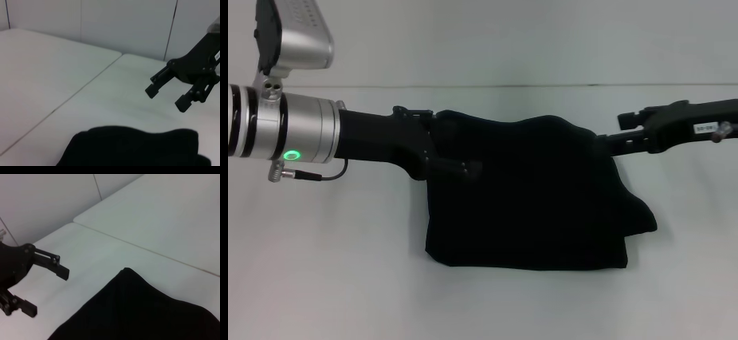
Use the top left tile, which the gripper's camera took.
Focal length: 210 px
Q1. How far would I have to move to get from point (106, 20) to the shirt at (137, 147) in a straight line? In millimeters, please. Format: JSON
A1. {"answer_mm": 621}

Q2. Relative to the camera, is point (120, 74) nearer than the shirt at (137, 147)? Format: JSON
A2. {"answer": false}

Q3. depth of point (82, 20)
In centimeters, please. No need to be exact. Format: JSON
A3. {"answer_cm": 92}

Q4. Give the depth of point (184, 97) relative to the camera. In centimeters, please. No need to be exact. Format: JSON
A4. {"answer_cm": 38}

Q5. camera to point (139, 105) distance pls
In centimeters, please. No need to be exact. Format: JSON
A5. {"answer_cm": 55}

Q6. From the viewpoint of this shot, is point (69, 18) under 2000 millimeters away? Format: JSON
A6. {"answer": true}

